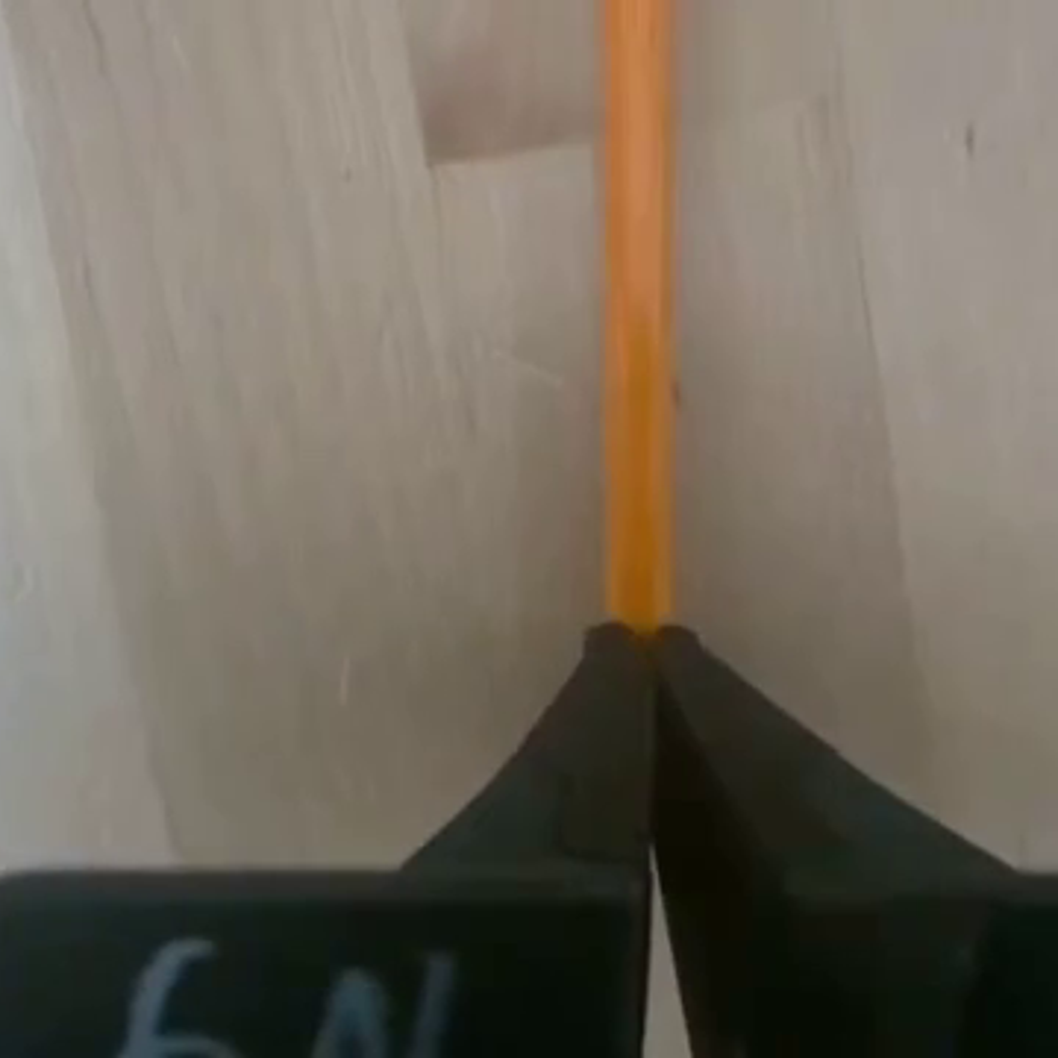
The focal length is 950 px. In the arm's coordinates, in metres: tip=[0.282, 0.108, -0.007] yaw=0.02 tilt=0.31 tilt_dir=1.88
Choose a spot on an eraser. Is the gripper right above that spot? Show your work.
Eraser: pixel (633, 606)
Where the gripper would land: (651, 687)
Gap right in the image ≈ -0.002 m
Gap up in the image ≈ 0.010 m
Image right, in the arm's axes = (cos(yaw), sin(yaw)) = (cos(0.02), sin(0.02)) = (1.000, 0.020)
Image up, in the arm's axes = (-sin(yaw), cos(yaw)) = (-0.020, 1.000)
Move = gap right · image right + gap up · image up = -0.002 · (1.000, 0.020) + 0.010 · (-0.020, 1.000) = (-0.002, 0.010) m
Goal = tip + move = (0.282, 0.108) + (-0.002, 0.010) = (0.280, 0.118) m
Distance to move = √((-0.002)² + 0.010²) = 0.010 m
Lined up (within 0.02 m)? 0.010 < 0.02, so yes
